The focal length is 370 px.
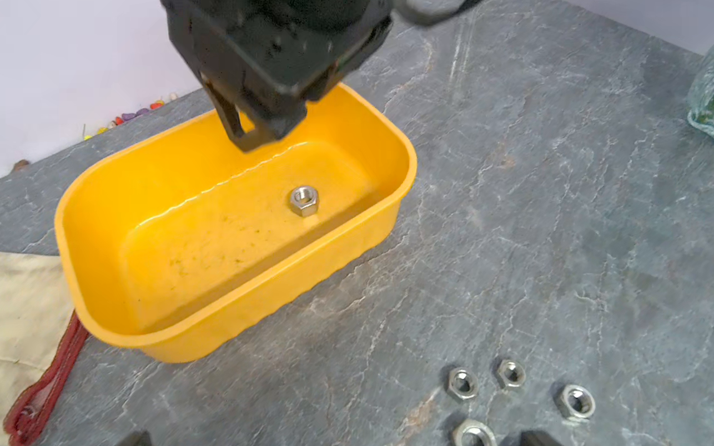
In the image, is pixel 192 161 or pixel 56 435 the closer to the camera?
pixel 56 435

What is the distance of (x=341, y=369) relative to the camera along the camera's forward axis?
10.02 inches

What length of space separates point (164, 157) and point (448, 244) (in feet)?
0.807

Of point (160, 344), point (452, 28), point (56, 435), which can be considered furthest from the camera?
point (452, 28)

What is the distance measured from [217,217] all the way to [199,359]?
0.392 ft

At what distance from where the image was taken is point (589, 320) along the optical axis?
0.280m

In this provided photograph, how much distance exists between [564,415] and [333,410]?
0.145 metres

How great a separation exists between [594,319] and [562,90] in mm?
268

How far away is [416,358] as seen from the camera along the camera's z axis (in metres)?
0.261

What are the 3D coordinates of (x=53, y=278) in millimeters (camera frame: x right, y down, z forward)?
(-244, 42, 282)

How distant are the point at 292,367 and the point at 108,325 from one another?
0.400ft

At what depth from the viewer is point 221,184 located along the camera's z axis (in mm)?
347

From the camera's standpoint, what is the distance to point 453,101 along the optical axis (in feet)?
1.415

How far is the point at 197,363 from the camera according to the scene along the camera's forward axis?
255mm

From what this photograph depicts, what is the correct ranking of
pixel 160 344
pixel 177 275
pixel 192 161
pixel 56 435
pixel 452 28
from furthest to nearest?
pixel 452 28 → pixel 192 161 → pixel 177 275 → pixel 56 435 → pixel 160 344

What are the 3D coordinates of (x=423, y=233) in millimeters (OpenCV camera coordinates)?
(56, 9, 324)

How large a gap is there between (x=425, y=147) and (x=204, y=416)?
296mm

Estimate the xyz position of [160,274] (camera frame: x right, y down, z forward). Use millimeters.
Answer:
(-160, 39, 292)

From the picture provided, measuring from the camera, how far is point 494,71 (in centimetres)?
46.5

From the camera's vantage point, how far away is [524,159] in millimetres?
377

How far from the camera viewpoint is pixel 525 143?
39.0cm
